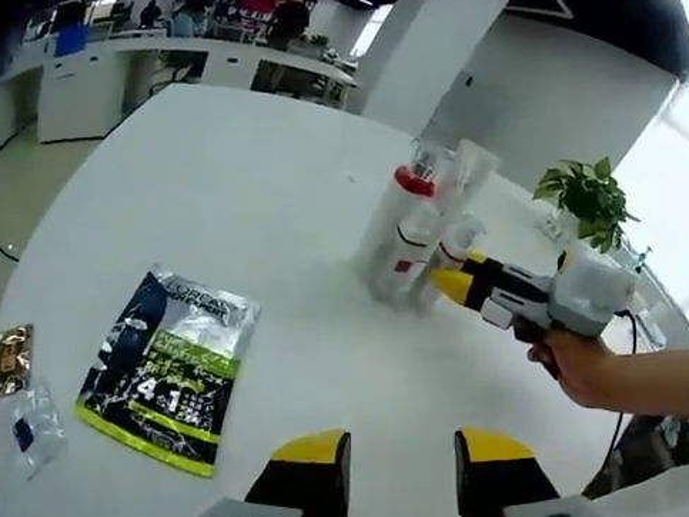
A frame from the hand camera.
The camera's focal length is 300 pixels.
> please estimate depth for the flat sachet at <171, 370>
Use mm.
189 millimeters
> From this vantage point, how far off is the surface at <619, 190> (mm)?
705 millimeters
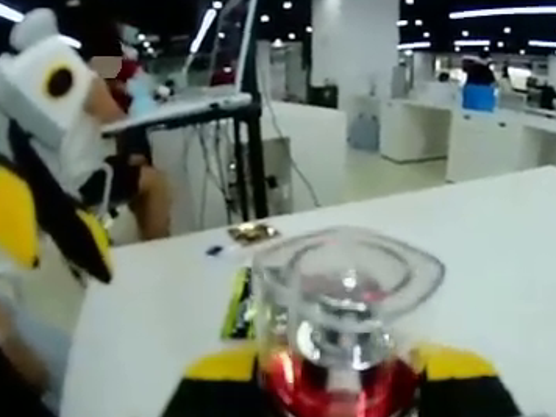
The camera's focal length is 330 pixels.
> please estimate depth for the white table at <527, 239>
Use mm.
371 millimeters
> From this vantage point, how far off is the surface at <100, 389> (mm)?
213 millimeters
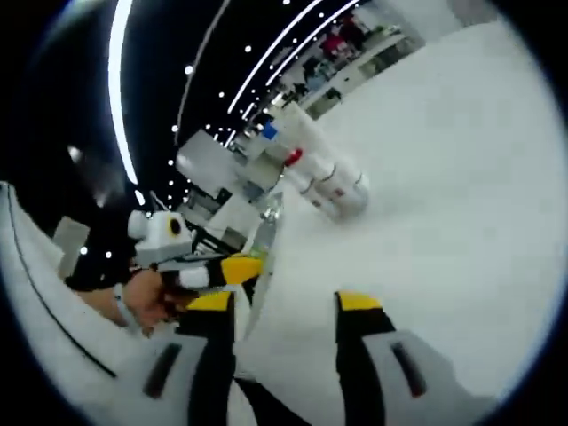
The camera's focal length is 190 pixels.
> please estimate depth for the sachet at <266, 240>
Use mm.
190 millimeters
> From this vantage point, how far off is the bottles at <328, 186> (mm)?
264 millimeters
